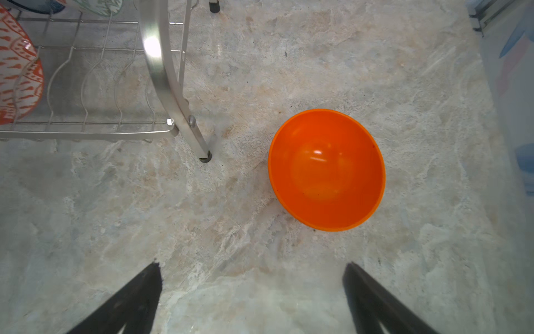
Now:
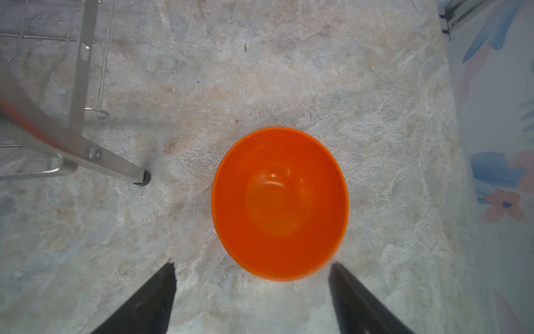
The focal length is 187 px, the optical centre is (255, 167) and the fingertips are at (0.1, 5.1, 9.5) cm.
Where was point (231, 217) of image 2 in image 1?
[281, 181]
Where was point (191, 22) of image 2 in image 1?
[241, 36]
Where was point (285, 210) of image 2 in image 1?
[327, 180]
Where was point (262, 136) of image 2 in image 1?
[306, 116]
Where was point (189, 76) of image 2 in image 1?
[241, 78]
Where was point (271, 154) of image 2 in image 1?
[314, 132]
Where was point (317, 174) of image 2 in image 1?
[355, 148]
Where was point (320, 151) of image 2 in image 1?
[357, 128]
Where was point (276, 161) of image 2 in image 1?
[318, 138]
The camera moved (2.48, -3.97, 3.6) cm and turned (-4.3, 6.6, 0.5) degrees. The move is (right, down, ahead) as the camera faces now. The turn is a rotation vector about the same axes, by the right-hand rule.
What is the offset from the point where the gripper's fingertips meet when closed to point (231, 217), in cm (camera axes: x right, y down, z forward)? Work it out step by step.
Match in image 1: (281, 181)
Lens distortion: small
Corrected for the turn = (281, 181) rotated by (4.3, -6.6, -0.5) degrees = (259, 167)
Disparity in y = 167 - 217 = -50 px
Pixels from centre = 167 - 167 = 0 px
Depth = (focal length * move down - pixels from centre * move ahead) / disparity = (187 * (-3.97) - 0 * 3.6) / (-50) = (-742.39 - 0) / (-50) = -742.39 / (-50) = 14.8 cm
Right of the camera ≈ -1.9 cm
Down from the camera ≈ 3.7 cm
Offset = (right, down, depth) - fingertips = (-1.9, 3.7, 14.8) - (0.1, 5.1, 9.5) = (-2.0, -1.4, 5.3) cm
Between the fingers? no
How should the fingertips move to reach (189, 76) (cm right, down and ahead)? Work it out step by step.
Match in image 1: (241, 78)
Lens distortion: small
Corrected for the turn = (241, 78) rotated by (4.3, -6.6, -0.5) degrees = (217, 59)
Disparity in x = 217 - 189 = 28 px
Pixels from centre = 217 - 255 = -38 px
Depth = (focal length * move right - pixels from centre * move ahead) / disparity = (187 * 2.48 - (-38) * 3.6) / 28 = (463.76 - (-136.8)) / 28 = 600.56 / 28 = 21.4 cm
Right of the camera ≈ -7.5 cm
Down from the camera ≈ -9.7 cm
Offset = (right, down, depth) - fingertips = (-7.5, -9.7, 21.4) - (0.1, 5.1, 9.5) = (-7.6, -14.8, 11.9) cm
Between the fingers? no
